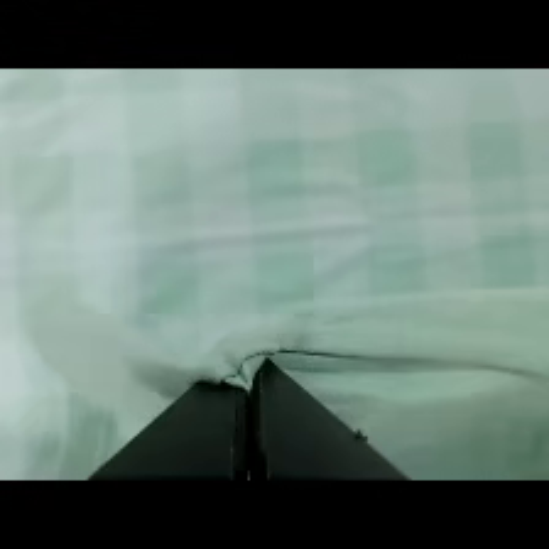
How far back from the lens is point (332, 160), in cm?
Approximately 40.3 cm.

How far back from the lens is point (415, 167), in cm?
Approximately 40.6 cm.

How far back from the lens is point (393, 204), in cm?
Approximately 40.4 cm.

How far back from the lens is point (535, 167), in cm?
Approximately 41.0 cm.

How far back from the lens is point (469, 106), in cm?
Approximately 41.0 cm.

How far back from the lens is point (341, 182), in cm?
Approximately 40.3 cm.

From point (341, 182), how far is point (469, 106), in cm?
About 10.5 cm, straight-line.

Point (469, 209): less than 100 cm from camera?
Yes.

